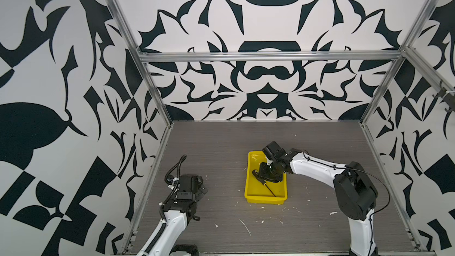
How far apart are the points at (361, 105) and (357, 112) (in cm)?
4.6
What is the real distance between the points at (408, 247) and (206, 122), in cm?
114.6
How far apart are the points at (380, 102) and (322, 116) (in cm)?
31.5
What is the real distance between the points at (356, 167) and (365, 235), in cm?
21.0
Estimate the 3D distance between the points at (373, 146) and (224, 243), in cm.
94.9
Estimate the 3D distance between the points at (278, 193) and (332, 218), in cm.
24.7
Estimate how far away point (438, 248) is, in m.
0.765
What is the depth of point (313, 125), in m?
1.237
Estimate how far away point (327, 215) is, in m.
0.882
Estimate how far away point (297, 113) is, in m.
1.251
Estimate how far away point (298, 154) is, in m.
0.695
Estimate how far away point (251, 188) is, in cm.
94.3
